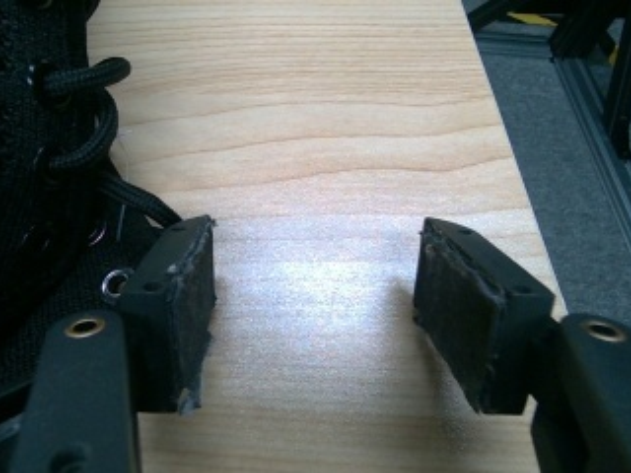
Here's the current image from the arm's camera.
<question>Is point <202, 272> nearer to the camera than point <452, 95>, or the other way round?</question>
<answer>point <202, 272></answer>
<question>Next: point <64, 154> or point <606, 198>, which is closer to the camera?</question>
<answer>point <64, 154></answer>
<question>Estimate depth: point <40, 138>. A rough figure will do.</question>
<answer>3 inches</answer>
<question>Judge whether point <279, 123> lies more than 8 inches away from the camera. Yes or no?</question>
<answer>no</answer>
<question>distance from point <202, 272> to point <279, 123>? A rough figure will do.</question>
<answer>3 inches</answer>
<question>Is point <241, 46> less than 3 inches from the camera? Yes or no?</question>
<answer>no</answer>
